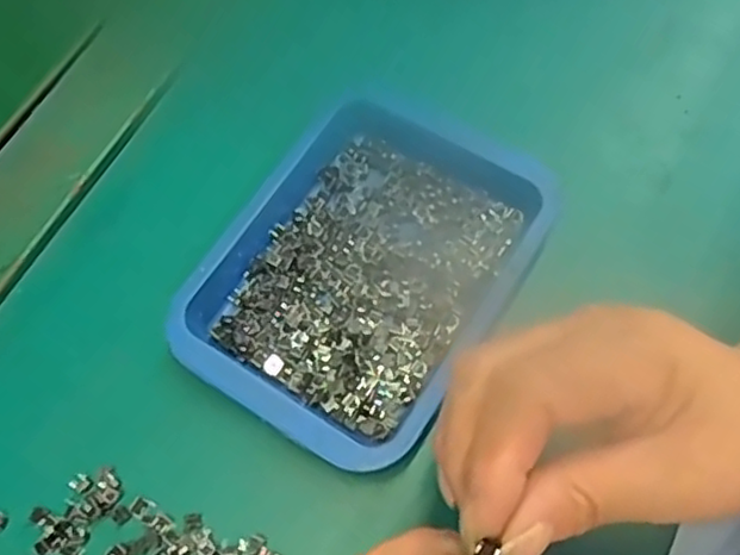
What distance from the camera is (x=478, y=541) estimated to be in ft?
0.650

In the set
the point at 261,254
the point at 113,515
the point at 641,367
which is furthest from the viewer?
the point at 261,254

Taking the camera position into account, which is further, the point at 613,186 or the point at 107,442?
the point at 613,186

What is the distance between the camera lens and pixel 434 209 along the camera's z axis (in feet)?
1.153

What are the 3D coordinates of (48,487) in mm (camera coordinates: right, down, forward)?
(-135, 88, 320)

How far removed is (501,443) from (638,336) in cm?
4.7

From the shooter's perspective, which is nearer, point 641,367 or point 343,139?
point 641,367

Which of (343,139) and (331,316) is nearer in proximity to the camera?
(331,316)

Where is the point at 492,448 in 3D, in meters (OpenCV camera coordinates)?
(0.032, 0.045, 0.200)

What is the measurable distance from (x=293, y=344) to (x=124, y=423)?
84 millimetres

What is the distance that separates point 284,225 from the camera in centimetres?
35.2

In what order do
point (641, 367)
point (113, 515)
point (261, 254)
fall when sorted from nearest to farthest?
point (641, 367) < point (113, 515) < point (261, 254)

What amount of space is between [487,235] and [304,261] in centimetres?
8.3

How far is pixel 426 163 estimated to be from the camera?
0.360 m

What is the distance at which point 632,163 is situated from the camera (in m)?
0.369

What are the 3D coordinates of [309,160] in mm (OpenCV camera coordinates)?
(-29, -56, 367)

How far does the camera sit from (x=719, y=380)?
0.212m

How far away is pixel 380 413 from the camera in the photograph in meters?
0.316

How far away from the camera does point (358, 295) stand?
0.335m

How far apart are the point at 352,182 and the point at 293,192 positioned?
0.028m

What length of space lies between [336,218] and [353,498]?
0.125 m

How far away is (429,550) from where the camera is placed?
0.690 ft

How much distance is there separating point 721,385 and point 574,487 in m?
0.051
